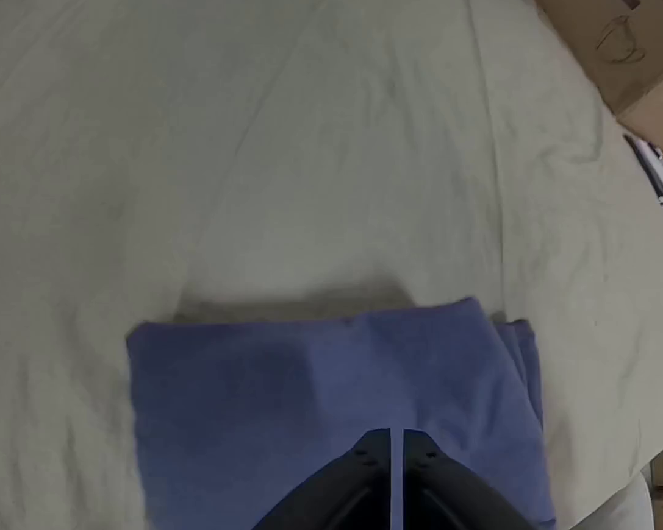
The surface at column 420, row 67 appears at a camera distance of 32.9 centimetres.
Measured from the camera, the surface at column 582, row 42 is 56.2 centimetres away.
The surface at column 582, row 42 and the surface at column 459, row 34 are 48.6 centimetres apart.
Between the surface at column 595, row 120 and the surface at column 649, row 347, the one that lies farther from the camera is the surface at column 595, row 120.
